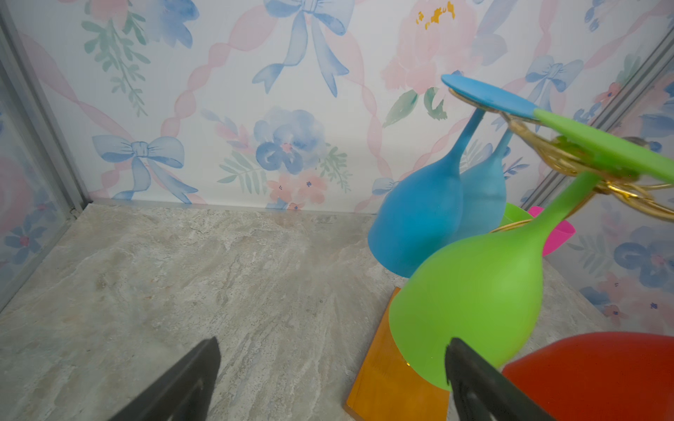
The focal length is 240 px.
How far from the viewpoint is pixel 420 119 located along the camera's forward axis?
535 millimetres

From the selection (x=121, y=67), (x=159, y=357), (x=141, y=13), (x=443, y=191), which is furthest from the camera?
(x=121, y=67)

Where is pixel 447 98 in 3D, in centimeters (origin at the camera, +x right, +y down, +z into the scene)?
(25.5, -24.3, 52.0)

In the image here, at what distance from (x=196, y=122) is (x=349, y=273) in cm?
39.4

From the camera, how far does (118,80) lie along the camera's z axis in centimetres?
37.6

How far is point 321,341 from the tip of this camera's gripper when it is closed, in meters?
0.297

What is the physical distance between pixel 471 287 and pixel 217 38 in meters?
0.464

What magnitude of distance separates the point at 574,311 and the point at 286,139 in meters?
0.751

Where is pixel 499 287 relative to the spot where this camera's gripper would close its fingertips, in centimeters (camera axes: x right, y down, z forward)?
(10.0, -1.2, 4.4)

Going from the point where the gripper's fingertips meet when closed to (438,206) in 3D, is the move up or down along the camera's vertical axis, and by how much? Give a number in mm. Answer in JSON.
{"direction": "up", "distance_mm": 59}

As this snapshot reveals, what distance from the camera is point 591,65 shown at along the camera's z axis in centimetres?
53.8

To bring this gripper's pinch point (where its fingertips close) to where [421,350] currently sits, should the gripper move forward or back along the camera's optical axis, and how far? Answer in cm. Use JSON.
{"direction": "forward", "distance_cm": 7.7}

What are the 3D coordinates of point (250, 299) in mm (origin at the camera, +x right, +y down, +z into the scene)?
(-131, 126, 383)

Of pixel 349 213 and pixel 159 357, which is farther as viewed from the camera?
pixel 349 213

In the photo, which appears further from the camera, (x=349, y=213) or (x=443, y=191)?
(x=349, y=213)

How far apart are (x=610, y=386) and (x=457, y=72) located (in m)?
0.524

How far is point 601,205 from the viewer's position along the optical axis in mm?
636

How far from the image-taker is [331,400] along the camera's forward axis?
0.309m

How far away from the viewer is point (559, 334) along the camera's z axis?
1.601 feet

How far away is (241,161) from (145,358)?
34.5 cm

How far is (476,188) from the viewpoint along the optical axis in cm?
29.0

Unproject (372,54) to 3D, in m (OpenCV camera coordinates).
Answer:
(0.076, -0.280, 0.437)

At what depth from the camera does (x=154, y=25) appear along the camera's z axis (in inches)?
13.68

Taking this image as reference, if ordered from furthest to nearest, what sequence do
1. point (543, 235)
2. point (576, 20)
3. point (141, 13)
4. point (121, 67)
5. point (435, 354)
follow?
point (576, 20)
point (121, 67)
point (141, 13)
point (435, 354)
point (543, 235)

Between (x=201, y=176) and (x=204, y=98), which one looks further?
(x=201, y=176)

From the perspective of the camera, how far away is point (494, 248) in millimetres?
145

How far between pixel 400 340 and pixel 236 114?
1.447ft
